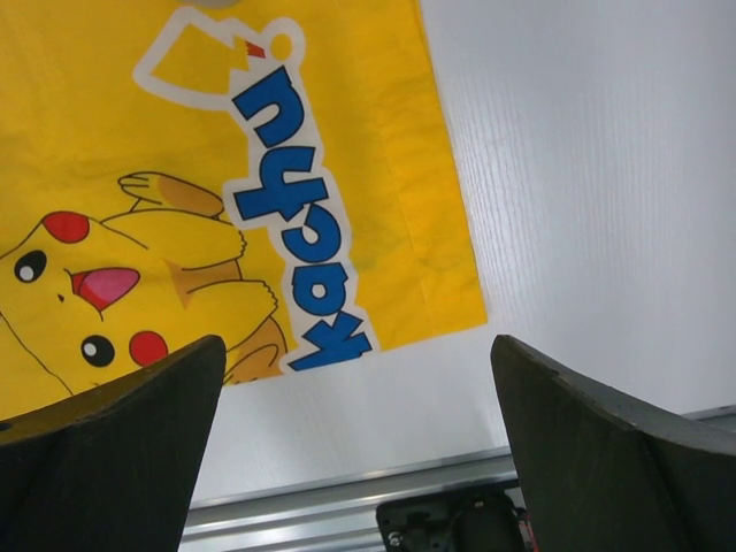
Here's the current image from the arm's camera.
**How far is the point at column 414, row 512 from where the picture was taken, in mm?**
435 mm

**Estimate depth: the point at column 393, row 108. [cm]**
31.1 cm

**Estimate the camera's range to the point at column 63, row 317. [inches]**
14.7 in

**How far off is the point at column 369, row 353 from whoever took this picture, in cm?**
38.1 cm

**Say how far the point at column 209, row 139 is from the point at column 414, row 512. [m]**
0.380 m

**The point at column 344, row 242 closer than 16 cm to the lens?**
nope

